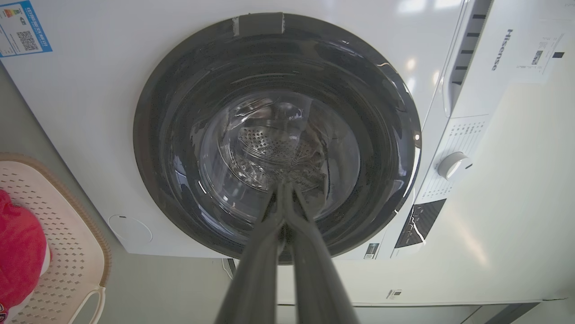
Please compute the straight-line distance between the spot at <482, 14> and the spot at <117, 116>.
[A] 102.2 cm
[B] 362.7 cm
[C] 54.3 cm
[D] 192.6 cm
[C] 54.3 cm
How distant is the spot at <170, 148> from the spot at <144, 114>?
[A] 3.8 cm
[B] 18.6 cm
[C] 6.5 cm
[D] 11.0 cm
[C] 6.5 cm
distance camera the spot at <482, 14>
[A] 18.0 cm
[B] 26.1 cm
[B] 26.1 cm
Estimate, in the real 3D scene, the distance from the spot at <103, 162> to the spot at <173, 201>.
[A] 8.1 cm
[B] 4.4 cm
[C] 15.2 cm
[C] 15.2 cm
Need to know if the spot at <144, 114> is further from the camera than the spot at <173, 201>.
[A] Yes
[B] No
[B] No
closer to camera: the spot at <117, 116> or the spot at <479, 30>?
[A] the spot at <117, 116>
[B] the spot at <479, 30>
[B] the spot at <479, 30>
